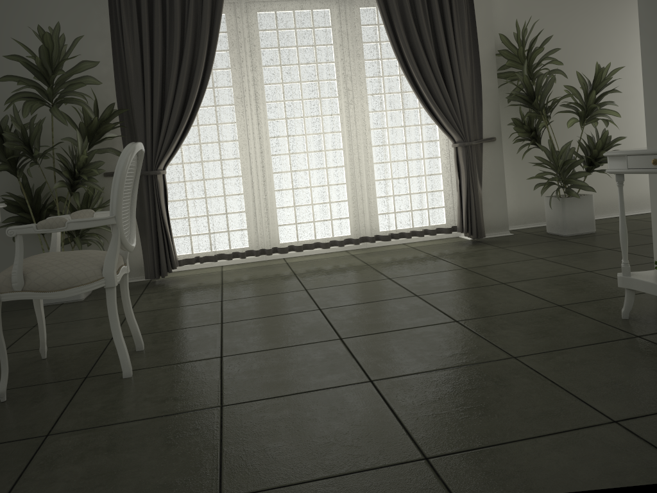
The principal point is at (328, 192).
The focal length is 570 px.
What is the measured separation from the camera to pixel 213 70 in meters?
4.96

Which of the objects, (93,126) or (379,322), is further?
(93,126)

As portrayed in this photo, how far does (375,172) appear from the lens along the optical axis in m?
5.30

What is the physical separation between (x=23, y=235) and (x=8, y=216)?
0.20 meters

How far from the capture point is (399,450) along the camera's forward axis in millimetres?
1695

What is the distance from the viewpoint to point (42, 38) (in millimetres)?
3908

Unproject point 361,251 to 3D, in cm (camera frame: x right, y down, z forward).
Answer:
(32, 56, 545)

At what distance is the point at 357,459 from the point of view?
65.5 inches

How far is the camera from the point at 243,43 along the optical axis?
503 cm

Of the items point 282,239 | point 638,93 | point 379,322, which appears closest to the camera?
point 379,322

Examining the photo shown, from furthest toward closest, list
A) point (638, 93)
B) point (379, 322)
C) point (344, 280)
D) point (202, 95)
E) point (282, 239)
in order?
1. point (638, 93)
2. point (282, 239)
3. point (202, 95)
4. point (344, 280)
5. point (379, 322)

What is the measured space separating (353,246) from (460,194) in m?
1.15

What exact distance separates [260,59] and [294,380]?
11.3 feet

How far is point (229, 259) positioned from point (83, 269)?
2.55 metres

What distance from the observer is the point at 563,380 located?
2.08 m

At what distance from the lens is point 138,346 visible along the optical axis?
9.60ft

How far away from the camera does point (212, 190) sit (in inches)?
199

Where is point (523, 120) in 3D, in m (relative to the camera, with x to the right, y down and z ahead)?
(1.89, -0.70, 5.48)

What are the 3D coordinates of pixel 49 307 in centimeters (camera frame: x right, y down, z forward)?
(-208, 85, 423)

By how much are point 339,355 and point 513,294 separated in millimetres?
1312

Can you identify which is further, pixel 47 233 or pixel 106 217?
pixel 47 233

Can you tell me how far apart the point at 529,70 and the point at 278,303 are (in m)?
3.45

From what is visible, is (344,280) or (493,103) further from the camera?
(493,103)
